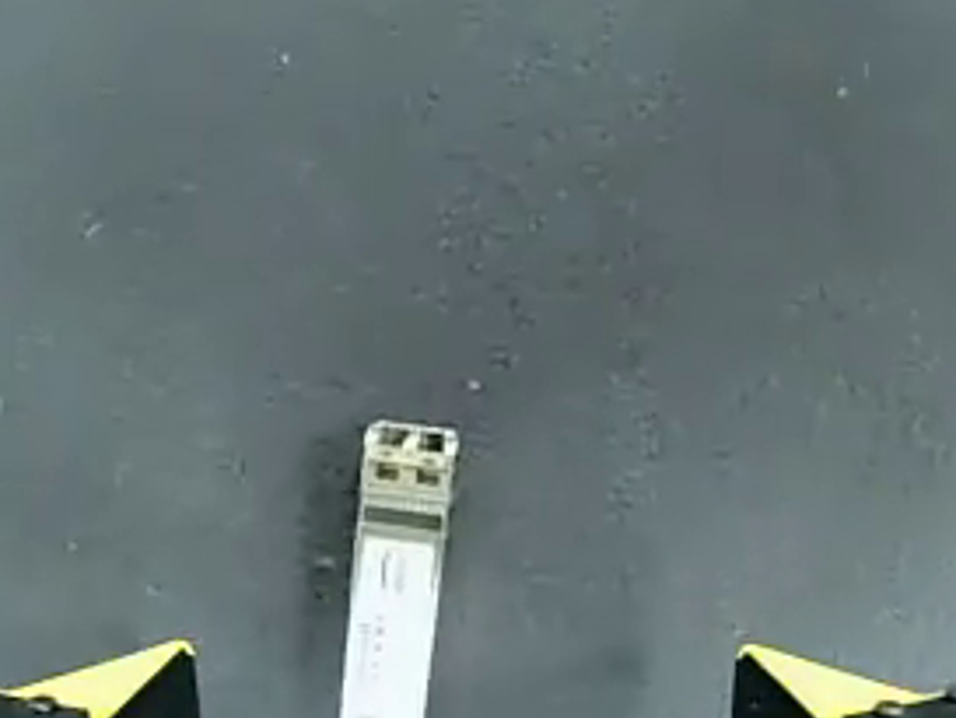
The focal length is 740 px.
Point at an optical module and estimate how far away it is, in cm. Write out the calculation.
Position in the image: (400, 639)
Edges: (351, 586), (438, 595)
Apparent size = sqrt((438 - 351)**2 + (595 - 586)**2) = 87 px
Actual size ~ 1.3 cm
Depth = focal length * actual size / apparent size = 740 * 1.3 / 87 = 11.1 cm
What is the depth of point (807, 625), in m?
0.11
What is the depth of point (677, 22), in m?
0.12
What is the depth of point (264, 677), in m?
0.12
